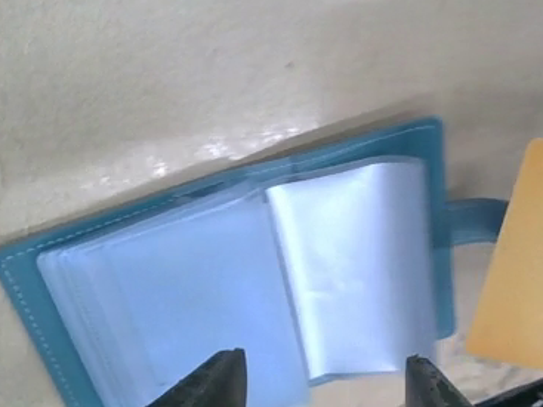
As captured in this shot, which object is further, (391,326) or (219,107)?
(391,326)

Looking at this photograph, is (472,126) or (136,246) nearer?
(136,246)

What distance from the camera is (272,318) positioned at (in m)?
0.23

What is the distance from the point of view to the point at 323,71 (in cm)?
22.4

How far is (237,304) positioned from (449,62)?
0.394 feet

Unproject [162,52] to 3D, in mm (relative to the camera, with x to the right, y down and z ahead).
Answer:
(-32, -45, 203)

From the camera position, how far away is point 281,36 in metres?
0.21

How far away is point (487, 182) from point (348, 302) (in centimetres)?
8.2

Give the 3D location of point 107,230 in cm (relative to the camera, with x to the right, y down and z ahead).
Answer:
(-5.1, 0.9, 20.8)

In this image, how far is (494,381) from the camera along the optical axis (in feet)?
1.04

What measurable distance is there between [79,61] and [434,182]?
0.13 m

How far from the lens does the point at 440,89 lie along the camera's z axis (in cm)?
24.3

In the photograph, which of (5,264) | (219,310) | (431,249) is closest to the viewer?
(5,264)

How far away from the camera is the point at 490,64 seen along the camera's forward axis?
247 millimetres

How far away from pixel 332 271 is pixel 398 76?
0.251 feet

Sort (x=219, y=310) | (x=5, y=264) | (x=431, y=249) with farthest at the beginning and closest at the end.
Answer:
(x=431, y=249)
(x=219, y=310)
(x=5, y=264)

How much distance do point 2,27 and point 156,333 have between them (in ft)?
0.34

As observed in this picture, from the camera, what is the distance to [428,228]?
9.73 inches

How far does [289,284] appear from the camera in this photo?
9.33 inches

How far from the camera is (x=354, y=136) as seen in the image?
237mm

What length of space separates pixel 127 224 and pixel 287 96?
6.8 cm

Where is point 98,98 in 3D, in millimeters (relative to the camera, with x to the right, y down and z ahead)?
(-51, -31, 202)
